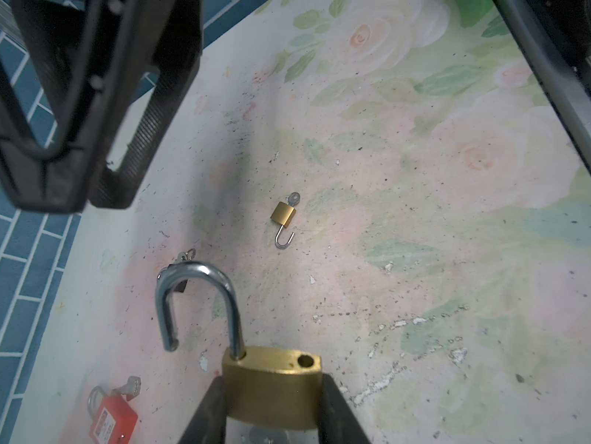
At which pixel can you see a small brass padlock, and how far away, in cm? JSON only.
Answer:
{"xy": [283, 214], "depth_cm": 25.3}

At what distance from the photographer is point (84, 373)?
309 mm

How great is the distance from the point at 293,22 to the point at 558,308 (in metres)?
0.431

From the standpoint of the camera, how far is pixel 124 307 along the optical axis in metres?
0.322

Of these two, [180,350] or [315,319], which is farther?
[180,350]

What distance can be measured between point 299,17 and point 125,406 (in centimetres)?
53.3

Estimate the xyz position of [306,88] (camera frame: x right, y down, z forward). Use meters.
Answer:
(0.011, -0.152, 0.325)

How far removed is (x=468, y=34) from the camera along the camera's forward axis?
254 mm

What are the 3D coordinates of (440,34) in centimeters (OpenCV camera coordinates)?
(13.6, -16.5, 26.8)

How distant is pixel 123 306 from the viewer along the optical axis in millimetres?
324

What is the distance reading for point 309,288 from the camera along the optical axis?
220 mm

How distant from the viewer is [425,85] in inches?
9.91

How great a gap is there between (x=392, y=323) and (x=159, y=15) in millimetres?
197

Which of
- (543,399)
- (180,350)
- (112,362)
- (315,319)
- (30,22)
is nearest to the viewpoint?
(30,22)

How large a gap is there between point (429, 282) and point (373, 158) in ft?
0.375

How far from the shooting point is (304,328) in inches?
8.16

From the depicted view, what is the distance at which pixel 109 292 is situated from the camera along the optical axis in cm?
35.2

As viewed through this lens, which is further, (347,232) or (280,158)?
(280,158)
